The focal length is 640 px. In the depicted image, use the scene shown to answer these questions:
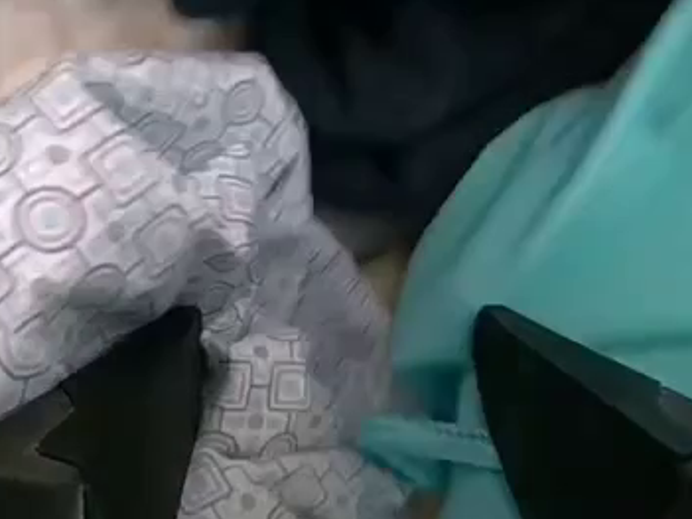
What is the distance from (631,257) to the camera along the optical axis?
0.10 meters

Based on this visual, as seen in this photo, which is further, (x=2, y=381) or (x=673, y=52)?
(x=673, y=52)

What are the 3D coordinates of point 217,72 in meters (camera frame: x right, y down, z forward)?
(-0.022, -0.031, 0.104)

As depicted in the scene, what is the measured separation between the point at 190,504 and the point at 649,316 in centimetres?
7.4

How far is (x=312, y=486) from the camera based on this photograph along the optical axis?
0.358ft

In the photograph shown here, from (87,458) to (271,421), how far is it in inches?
1.97

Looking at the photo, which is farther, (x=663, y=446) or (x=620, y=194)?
(x=620, y=194)

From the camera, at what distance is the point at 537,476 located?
0.09 meters

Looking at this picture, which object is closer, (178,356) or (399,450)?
(178,356)

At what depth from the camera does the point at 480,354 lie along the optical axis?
0.351 feet

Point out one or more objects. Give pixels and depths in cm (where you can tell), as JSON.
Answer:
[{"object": "teal cloth", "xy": [464, 401]}, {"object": "pale patterned cloth", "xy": [30, 243], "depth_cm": 7.8}]

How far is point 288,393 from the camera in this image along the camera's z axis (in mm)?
109

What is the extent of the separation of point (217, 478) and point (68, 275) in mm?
42

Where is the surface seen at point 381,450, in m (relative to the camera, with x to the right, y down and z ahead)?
(0.006, 0.034, 0.117)

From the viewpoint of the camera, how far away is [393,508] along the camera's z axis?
0.393 feet

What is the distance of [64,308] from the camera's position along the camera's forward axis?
0.08 metres

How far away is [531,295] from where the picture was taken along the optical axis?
10.5cm

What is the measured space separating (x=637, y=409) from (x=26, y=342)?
7.2 cm
